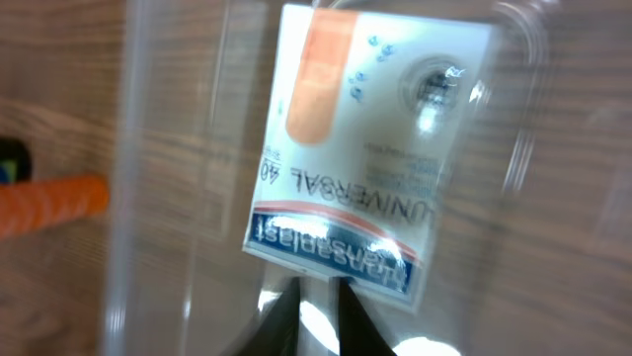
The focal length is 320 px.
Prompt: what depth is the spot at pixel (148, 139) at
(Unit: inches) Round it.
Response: The depth is 8 in.

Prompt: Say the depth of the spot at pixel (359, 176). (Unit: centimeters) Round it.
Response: Somewhere near 13 cm.

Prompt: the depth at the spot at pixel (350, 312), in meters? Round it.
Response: Estimated at 0.07 m.

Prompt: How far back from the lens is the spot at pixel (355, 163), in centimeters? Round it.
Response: Maybe 13 cm.

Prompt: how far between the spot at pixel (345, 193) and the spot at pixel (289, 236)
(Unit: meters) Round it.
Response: About 0.03 m.

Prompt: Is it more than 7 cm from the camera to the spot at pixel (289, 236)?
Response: yes

